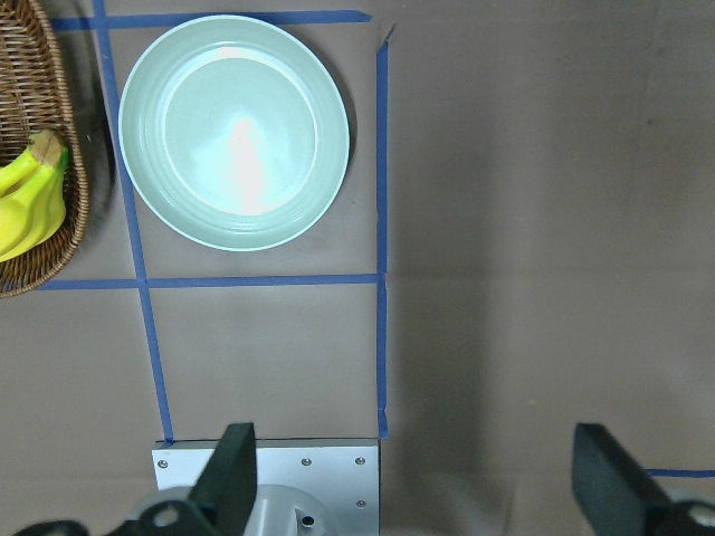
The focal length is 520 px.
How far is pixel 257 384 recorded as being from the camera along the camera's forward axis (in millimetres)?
554

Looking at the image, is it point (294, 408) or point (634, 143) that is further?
point (294, 408)

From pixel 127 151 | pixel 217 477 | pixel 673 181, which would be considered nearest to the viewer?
pixel 217 477

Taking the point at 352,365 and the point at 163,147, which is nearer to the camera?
the point at 163,147

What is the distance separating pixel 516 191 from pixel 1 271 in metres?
0.49

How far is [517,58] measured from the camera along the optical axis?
456mm

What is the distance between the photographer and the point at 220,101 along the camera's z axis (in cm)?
45.9

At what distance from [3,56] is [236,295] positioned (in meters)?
0.29

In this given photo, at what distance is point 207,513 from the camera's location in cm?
11.1

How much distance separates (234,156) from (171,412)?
0.29 m

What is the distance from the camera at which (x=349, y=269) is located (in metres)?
0.51

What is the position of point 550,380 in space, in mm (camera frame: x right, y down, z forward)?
(203, 118, 556)

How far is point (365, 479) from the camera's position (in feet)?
1.92

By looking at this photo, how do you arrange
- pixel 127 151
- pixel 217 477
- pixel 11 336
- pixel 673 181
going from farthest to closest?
pixel 11 336 → pixel 673 181 → pixel 127 151 → pixel 217 477

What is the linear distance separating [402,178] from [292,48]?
0.15m

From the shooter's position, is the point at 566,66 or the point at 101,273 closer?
the point at 566,66

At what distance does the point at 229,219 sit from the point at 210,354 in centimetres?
15.0

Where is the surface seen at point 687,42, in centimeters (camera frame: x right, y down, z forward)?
(28.8, -20.0, 45.4)

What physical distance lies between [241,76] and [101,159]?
15.4 cm

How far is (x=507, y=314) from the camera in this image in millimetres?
531

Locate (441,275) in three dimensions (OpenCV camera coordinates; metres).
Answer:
(0.081, 0.005, 0.518)

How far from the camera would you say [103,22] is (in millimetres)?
443

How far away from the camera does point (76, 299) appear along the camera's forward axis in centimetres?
52.1
